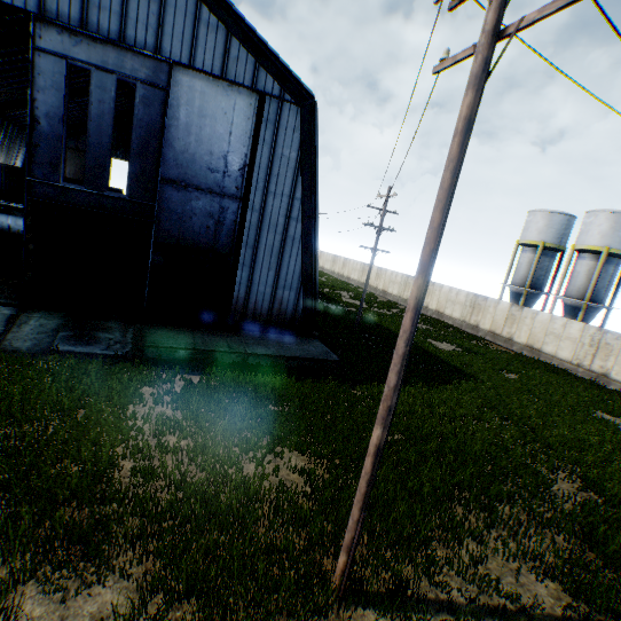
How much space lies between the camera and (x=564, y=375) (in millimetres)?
24593

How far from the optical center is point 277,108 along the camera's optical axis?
16.3m

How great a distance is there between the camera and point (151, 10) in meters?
13.9

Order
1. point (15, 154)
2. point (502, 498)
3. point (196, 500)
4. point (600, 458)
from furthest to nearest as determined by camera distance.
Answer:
point (15, 154) > point (600, 458) > point (502, 498) > point (196, 500)

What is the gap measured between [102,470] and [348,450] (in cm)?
596

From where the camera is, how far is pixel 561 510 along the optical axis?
361 inches

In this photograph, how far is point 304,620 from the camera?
5.34 metres

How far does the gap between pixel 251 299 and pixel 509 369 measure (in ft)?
54.6

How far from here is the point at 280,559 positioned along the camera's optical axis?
6.29 metres

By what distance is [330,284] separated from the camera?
4952 centimetres

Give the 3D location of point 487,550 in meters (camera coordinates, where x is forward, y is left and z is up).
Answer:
(7.93, -3.80, -5.19)

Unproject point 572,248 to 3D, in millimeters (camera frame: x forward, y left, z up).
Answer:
(33331, -23123, 5497)

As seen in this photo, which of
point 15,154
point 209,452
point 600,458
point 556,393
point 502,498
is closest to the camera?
point 209,452

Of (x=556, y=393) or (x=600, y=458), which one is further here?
(x=556, y=393)

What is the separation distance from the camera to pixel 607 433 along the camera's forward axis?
1517 cm

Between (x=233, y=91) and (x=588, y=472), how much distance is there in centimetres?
1935

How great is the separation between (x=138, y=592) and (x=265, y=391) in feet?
25.5

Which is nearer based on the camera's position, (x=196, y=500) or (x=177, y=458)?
(x=196, y=500)

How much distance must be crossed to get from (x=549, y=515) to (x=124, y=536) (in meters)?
10.2

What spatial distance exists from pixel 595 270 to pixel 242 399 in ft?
109

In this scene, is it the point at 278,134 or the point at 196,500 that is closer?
the point at 196,500

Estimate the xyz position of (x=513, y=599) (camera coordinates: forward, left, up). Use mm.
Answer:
(6680, -3684, -5268)

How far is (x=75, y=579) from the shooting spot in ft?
17.8
